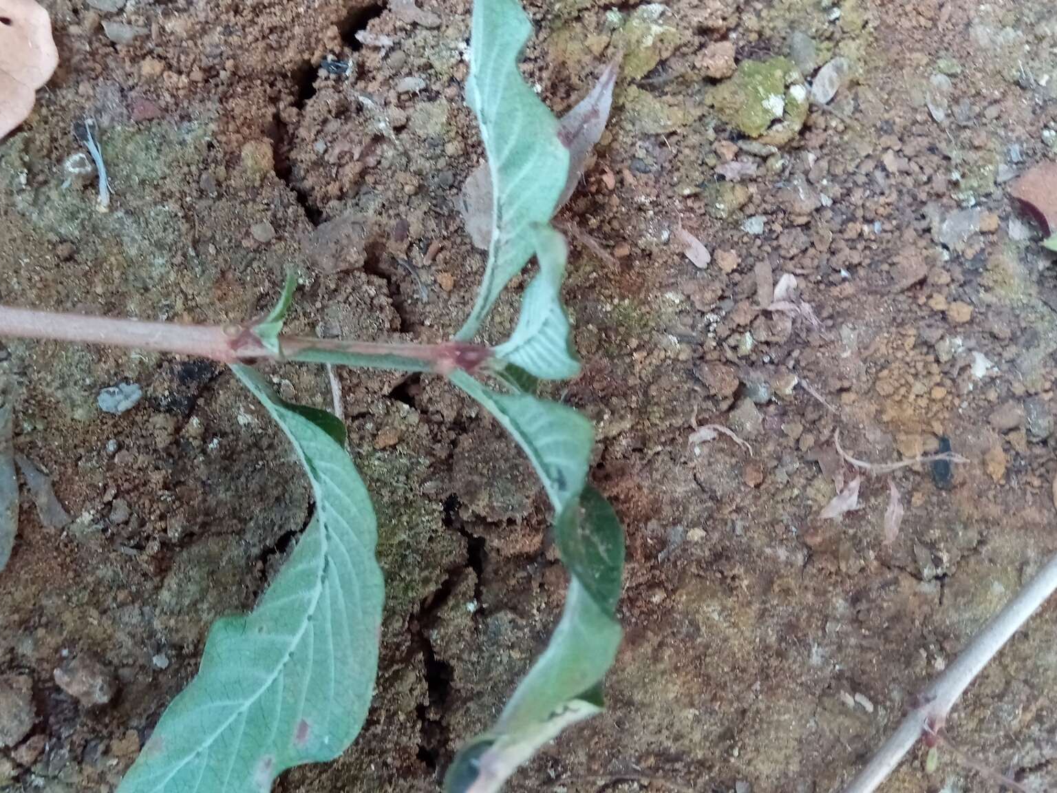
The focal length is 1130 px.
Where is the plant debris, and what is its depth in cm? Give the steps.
Location: (570, 135)
Endpoints: (465, 226), (621, 62)
Apparent size = sqrt((621 - 465)^2 + (226 - 62)^2) = 226 px
Actual size ≈ 4.6 cm
Distance from the camera = focal length * actual size / apparent size = 1130 * 4.6 / 226 = 23.0 cm
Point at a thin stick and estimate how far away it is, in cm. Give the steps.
Location: (892, 466)
Endpoints: (839, 455), (967, 462)
Apparent size = sqrt((967 - 839)^2 + (462 - 455)^2) = 128 px
Actual size ≈ 2.6 cm
Distance from the camera = focal length * actual size / apparent size = 1130 * 2.6 / 128 = 23.0 cm
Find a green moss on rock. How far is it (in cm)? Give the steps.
Location: (754, 95)
Endpoints: (722, 119), (793, 65)
Apparent size = sqrt((793 - 722)^2 + (119 - 65)^2) = 89 px
Actual size ≈ 1.8 cm
Distance from the camera = focal length * actual size / apparent size = 1130 * 1.8 / 89 = 22.9 cm
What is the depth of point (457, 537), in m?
0.227
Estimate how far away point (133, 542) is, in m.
0.222
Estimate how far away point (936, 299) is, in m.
0.231
